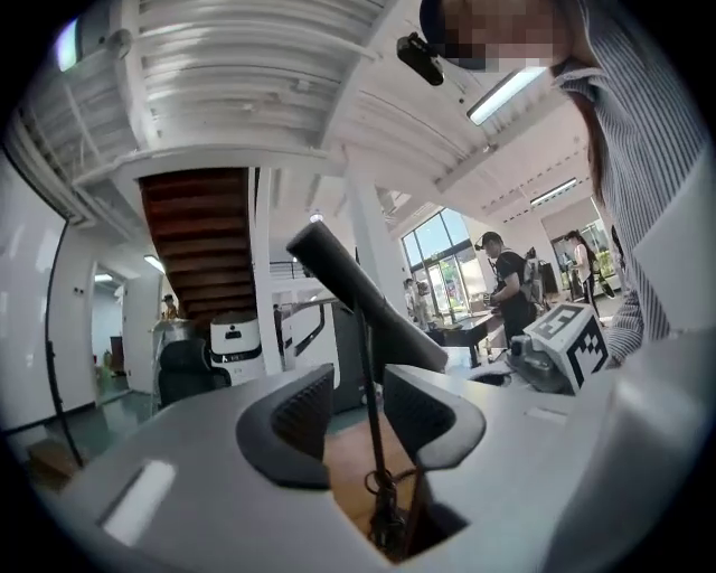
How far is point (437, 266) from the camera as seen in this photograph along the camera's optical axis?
21.334ft

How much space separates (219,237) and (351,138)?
1.957m

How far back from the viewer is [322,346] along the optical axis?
1.390 meters

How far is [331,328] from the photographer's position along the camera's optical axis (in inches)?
57.33

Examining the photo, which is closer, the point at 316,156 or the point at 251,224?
the point at 316,156

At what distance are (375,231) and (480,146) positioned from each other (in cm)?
206.2

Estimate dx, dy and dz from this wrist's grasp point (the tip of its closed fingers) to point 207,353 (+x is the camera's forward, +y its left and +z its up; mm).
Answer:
(491, 704, -269)

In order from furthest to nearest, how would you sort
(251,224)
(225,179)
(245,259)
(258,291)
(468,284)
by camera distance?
(468,284) > (245,259) > (251,224) > (225,179) > (258,291)

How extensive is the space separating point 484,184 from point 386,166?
2.092m

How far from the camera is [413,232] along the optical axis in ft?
24.216

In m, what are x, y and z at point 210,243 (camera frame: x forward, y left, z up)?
(1.696, 1.829, 0.511)

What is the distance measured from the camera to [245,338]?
58.71 inches

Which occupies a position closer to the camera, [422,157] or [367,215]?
[367,215]

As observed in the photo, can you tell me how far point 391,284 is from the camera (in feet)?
4.232

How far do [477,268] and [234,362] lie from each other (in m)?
6.960

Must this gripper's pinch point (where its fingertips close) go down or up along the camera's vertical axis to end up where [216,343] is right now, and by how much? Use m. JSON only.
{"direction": "down", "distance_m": 0.542}

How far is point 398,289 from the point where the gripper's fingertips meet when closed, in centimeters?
124.5

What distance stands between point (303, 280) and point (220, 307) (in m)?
4.335

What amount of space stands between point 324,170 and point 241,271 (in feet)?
5.886

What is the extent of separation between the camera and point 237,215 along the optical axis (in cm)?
168.3

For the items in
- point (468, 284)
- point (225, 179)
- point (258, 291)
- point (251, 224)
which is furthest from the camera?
point (468, 284)

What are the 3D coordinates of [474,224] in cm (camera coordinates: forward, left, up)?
(502.2, -413.3, 209.5)

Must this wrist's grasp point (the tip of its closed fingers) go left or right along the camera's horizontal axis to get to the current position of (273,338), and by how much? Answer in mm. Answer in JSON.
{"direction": "left", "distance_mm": 574}

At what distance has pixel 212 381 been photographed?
0.582 metres

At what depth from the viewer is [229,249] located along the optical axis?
5.962ft

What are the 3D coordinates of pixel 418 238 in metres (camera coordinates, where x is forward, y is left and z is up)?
(7.280, -2.827, 2.061)

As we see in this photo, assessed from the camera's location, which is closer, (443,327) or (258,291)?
(258,291)
